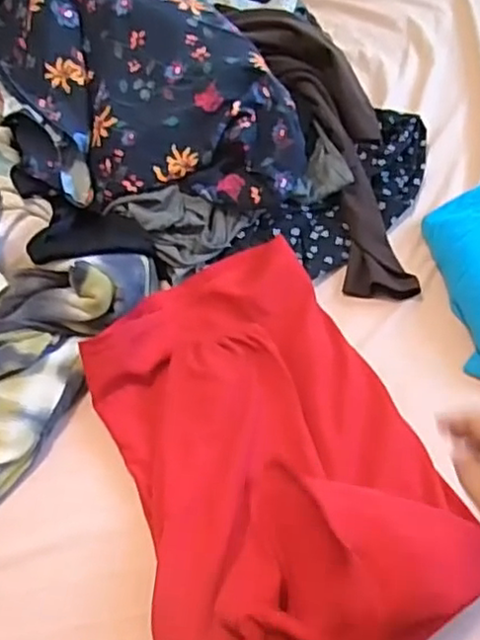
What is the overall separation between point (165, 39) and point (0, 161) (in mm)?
268

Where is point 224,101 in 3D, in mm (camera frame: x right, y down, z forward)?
(-17, -260, 802)

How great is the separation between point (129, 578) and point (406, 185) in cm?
62.1

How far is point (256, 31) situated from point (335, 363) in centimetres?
47.9

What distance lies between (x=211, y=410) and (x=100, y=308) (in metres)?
0.17

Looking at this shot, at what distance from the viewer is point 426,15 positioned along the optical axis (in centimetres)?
115.4

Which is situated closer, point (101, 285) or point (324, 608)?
point (324, 608)

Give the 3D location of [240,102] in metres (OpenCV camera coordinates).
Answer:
(0.001, -0.258, 0.798)

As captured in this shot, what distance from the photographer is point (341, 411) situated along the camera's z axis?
69.1cm

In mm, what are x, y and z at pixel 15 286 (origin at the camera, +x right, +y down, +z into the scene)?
(-260, -37, 774)

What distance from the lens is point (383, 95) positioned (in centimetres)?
104.8

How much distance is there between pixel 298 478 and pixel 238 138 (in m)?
0.41

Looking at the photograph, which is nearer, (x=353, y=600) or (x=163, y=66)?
(x=353, y=600)

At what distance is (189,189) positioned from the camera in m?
0.82

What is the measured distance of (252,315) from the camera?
77.4cm

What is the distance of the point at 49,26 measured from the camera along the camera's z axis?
89.7cm

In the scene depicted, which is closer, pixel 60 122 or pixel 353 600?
pixel 353 600

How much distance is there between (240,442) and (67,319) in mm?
245

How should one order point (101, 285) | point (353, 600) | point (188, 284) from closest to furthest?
point (353, 600) < point (101, 285) < point (188, 284)

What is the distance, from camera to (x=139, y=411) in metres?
0.71

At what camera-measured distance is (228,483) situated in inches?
24.92

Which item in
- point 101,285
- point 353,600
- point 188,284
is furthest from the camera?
point 188,284

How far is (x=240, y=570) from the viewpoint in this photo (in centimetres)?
55.8
